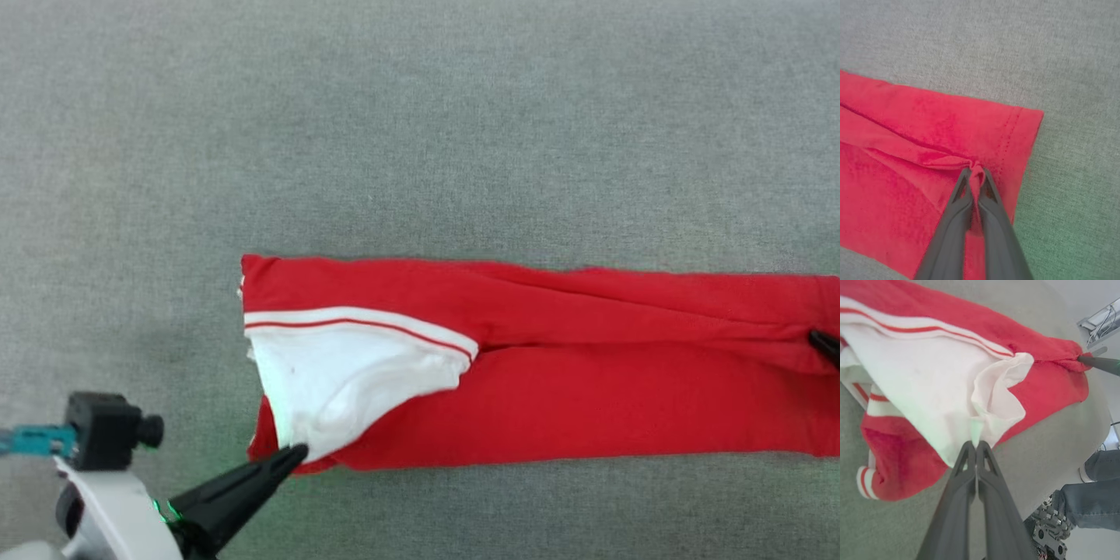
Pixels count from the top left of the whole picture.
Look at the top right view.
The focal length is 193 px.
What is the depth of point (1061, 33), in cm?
13.8
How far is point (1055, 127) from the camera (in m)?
0.125
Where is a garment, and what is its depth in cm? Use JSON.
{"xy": [840, 155], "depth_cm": 14.6}
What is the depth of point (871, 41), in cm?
17.1
